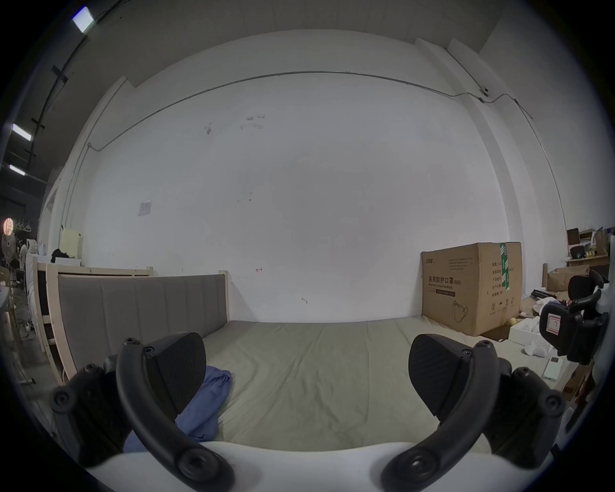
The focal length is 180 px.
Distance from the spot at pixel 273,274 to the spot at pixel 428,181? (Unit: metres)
~1.54 m
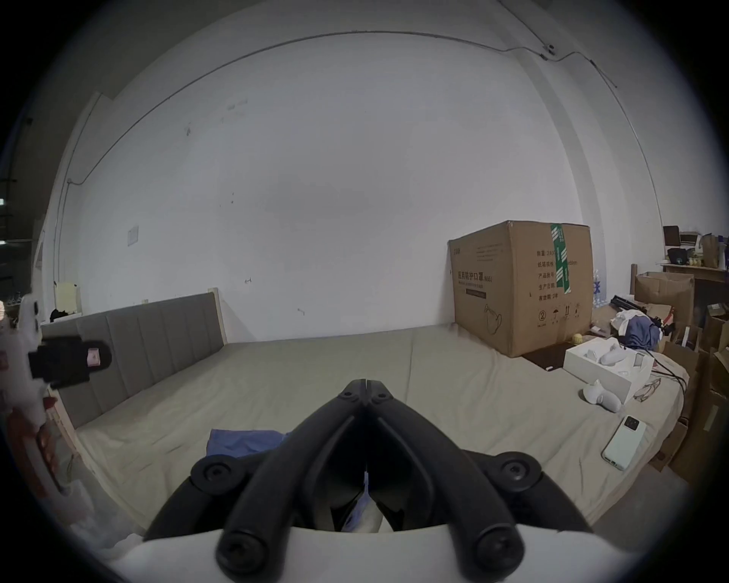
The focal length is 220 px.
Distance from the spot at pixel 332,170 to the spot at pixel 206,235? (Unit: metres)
~0.97 m
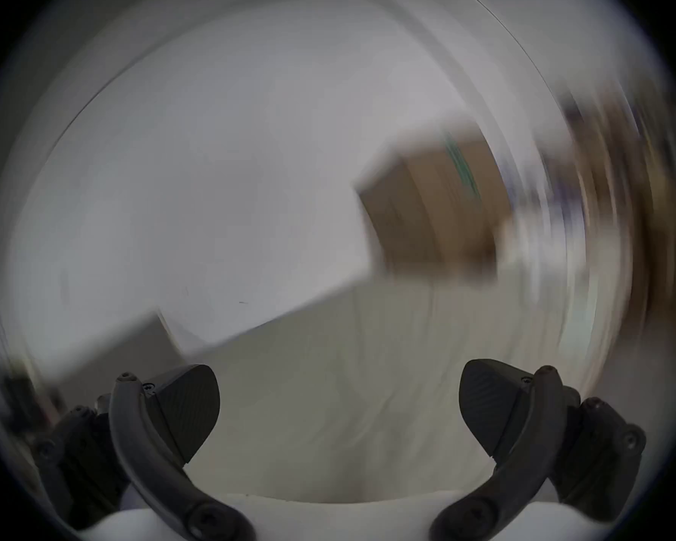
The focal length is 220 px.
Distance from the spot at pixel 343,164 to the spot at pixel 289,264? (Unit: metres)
~0.71 m
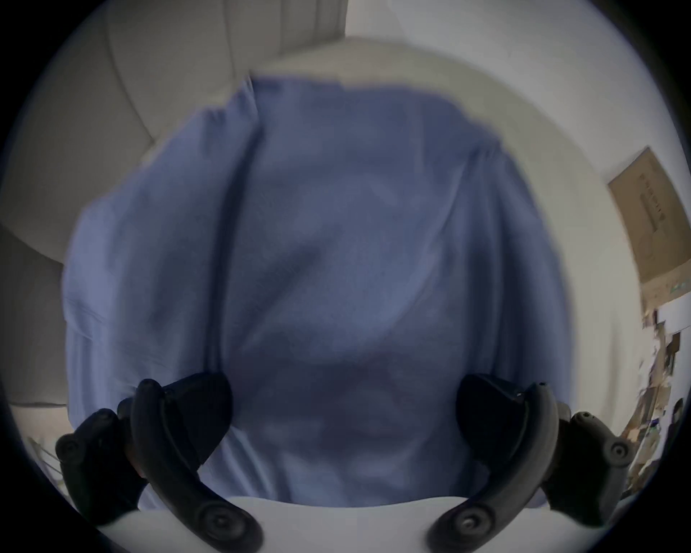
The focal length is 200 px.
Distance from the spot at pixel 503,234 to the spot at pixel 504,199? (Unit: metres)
~0.04 m
